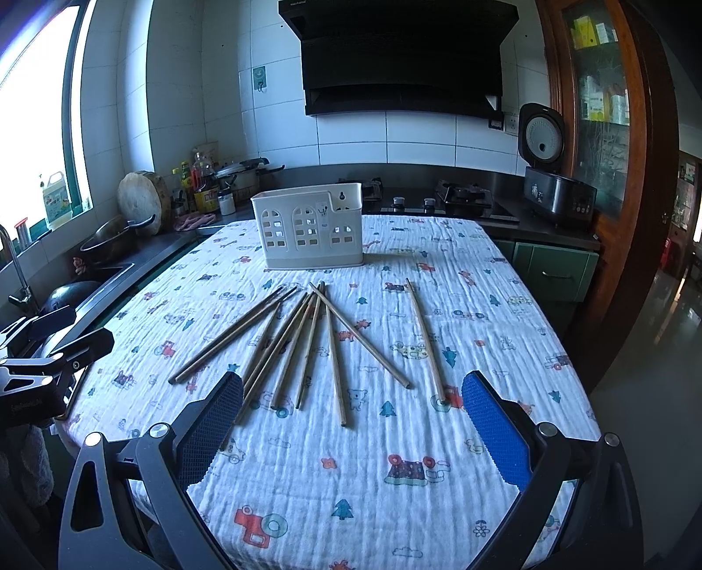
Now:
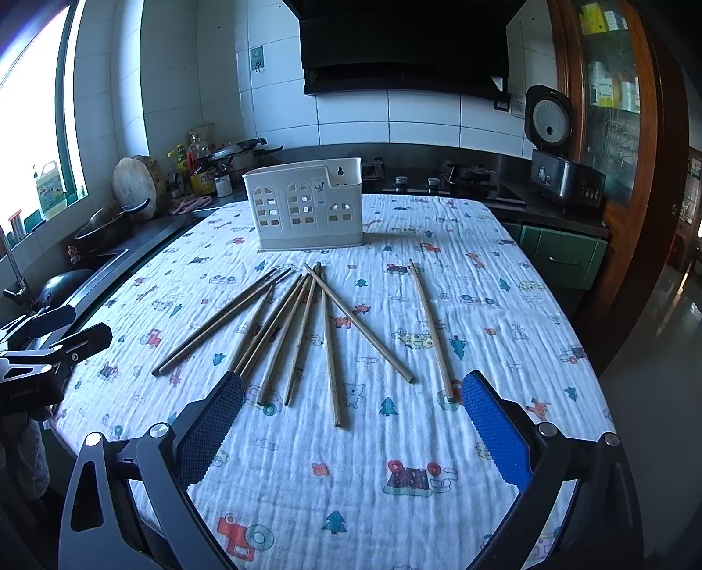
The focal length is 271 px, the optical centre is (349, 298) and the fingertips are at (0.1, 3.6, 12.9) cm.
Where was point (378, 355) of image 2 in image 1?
[378, 365]
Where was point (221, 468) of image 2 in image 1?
[238, 464]
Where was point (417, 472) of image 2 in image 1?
[414, 464]
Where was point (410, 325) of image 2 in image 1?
[407, 338]
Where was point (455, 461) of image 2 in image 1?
[448, 455]
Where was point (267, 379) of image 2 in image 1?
[279, 386]
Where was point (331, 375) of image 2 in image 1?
[337, 383]
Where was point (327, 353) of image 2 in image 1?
[333, 363]
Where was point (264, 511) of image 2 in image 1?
[279, 502]
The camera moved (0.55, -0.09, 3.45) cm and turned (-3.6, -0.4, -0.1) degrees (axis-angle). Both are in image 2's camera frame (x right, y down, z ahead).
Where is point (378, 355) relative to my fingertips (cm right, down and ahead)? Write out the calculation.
Match in image 1: (378, 365)
Lens distortion: small
Corrected for the turn = (378, 365) rotated by (3.6, 0.4, 0.1) degrees = (379, 347)
Disparity in y = 347 - 355 = -8 px, too small to triangulate
Depth: about 26.5 cm
Right of the camera = (x - centre x) * depth / focal length = (378 - 349) * 26.5 / 271 = 2.8 cm
Down from the camera = (y - centre y) * depth / focal length = (355 - 298) * 26.5 / 271 = 5.6 cm
Offset = (right, down, depth) - fingertips = (2.8, 5.6, 26.5) - (0.1, 3.6, 12.9) = (2.7, 2.0, 13.6) cm
Would closing now pinch that exact spot? no
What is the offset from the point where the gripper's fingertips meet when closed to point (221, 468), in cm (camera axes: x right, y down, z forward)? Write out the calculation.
Match in image 1: (238, 464)
Lens distortion: too large to triangulate
Depth: about 17.1 cm
Right of the camera: about -10.5 cm
Down from the camera: about 13.9 cm
Offset = (right, down, depth) - fingertips = (-10.5, 13.9, 17.1) - (0.1, 3.6, 12.9) = (-10.6, 10.3, 4.2) cm
Would closing now pinch that exact spot? no
